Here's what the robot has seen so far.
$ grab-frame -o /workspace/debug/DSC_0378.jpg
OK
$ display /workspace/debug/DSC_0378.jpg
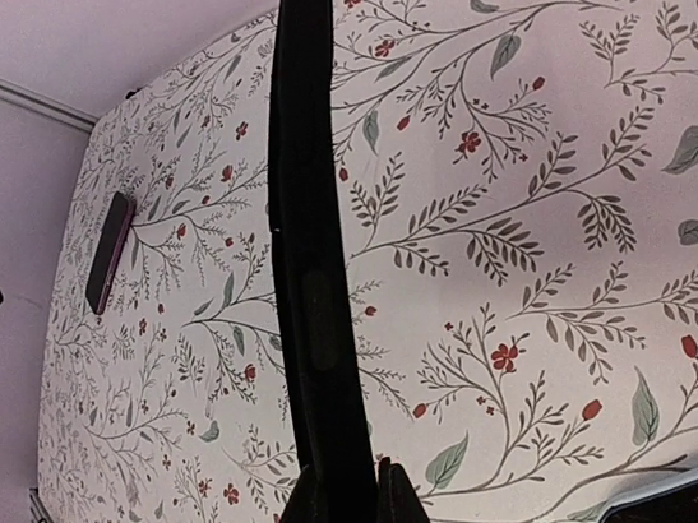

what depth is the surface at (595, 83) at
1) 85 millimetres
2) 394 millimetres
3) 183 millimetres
3) 183 millimetres
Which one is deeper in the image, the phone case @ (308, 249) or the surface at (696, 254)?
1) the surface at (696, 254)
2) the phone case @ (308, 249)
1) the surface at (696, 254)
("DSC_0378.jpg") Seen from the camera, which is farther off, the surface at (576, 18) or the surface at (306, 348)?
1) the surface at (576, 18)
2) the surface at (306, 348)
1) the surface at (576, 18)
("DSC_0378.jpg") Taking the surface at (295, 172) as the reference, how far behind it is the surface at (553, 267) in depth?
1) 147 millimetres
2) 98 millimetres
2) 98 millimetres
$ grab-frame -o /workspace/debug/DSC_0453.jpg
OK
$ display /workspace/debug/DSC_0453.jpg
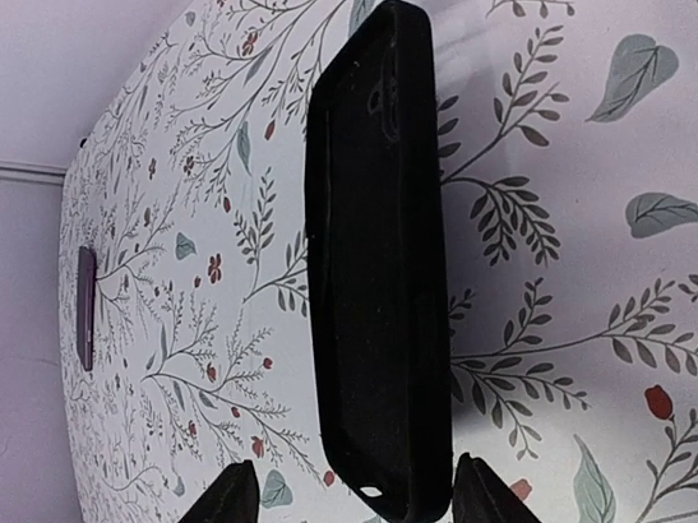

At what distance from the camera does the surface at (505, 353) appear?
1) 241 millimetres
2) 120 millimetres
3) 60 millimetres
2) 120 millimetres
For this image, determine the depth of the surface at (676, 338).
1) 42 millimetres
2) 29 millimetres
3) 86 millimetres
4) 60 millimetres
3) 86 millimetres
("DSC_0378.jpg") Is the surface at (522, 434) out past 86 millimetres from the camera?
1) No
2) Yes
2) Yes
